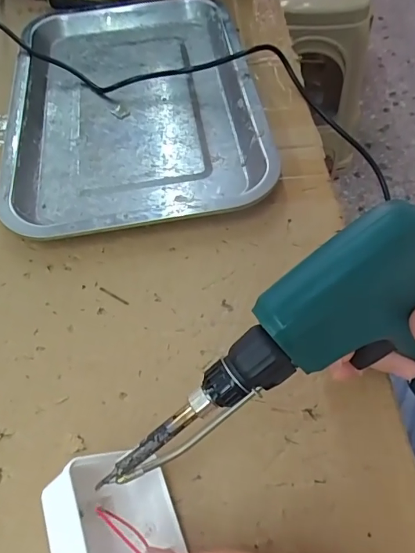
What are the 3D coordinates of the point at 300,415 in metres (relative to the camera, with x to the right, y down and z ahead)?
(0.052, 0.078, 0.251)

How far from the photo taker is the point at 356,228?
184 millimetres

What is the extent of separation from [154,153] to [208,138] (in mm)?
48

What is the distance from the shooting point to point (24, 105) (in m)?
0.387

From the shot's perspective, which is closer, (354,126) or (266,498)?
(266,498)

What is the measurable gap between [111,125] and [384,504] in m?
0.341

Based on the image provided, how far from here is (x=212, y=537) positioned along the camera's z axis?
22.2 cm

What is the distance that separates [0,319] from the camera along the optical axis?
29.4cm

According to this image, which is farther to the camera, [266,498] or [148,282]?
[148,282]

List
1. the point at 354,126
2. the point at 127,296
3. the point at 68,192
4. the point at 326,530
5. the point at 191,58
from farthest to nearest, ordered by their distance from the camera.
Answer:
the point at 354,126, the point at 191,58, the point at 68,192, the point at 127,296, the point at 326,530

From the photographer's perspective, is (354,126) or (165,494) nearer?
(165,494)

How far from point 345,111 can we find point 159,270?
1373 mm

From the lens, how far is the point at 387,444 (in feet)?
0.784

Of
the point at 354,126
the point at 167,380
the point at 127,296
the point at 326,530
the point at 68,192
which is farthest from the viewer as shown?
the point at 354,126

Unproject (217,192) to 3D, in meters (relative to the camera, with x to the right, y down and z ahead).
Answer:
(0.008, -0.064, 0.338)

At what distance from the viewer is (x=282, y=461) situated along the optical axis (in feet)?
0.786

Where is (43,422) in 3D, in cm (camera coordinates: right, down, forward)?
(-9.4, 8.4, 25.8)

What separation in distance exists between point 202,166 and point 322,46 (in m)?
0.989

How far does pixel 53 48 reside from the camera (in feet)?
1.523

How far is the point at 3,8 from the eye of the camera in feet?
1.728

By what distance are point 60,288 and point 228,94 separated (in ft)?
0.747

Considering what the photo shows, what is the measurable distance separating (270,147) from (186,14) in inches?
9.35

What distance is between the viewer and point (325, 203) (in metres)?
0.332
